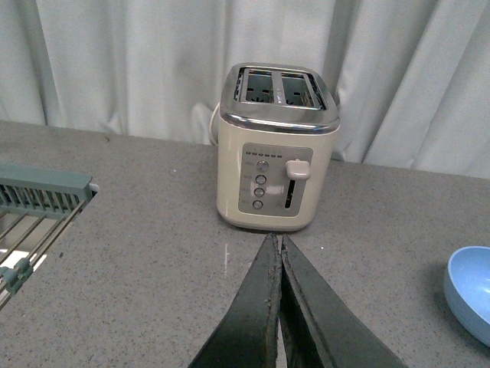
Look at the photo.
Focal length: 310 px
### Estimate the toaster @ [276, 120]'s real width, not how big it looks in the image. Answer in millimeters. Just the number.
142

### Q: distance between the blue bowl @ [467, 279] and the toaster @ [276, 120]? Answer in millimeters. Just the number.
323

